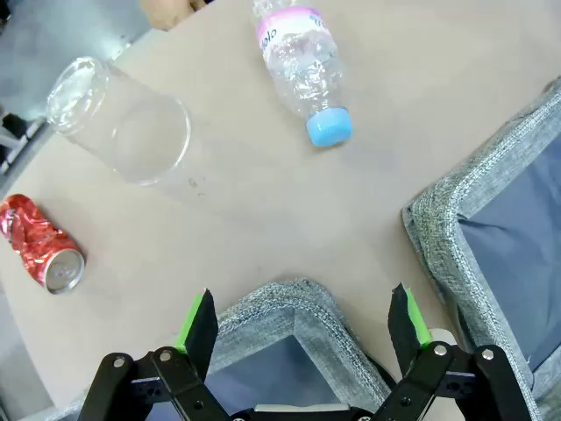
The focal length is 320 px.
Could you work out the distance between the spot at pixel column 222, row 290 and the spot at pixel column 257, row 99, in mm? Format: JSON
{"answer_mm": 163}

Could you work out the distance between the spot at pixel column 493, row 158 and the spot at pixel column 74, row 90, in mm? Format: JSON
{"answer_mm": 259}

Could you work out the distance between the spot at pixel column 472, row 13 and the spot at pixel column 514, row 170, in mm? Format: JSON
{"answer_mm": 172}

How far into the scene is the spot at pixel column 323, row 260, counting from the camera, in mm? Format: JSON
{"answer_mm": 238}

Which object lies further away from the lens, the spot at pixel column 74, row 90 or the spot at pixel column 514, row 170? Format: JSON
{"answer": "spot at pixel column 514, row 170"}

What's the depth of the spot at pixel column 493, row 158 in this frame, in mm? Format: JSON
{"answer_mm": 145}

Estimate the camera's range to the spot at pixel column 472, row 13. (Unit: mm) Format: JSON
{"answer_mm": 237}

